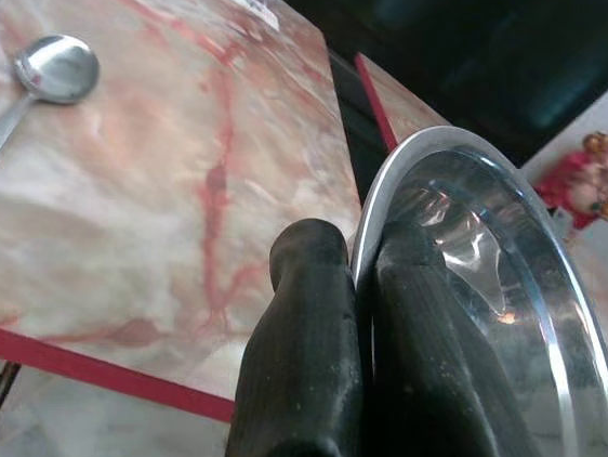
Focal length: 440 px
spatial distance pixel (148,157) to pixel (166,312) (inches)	4.5
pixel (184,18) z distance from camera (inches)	19.0
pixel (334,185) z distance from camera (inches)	16.8
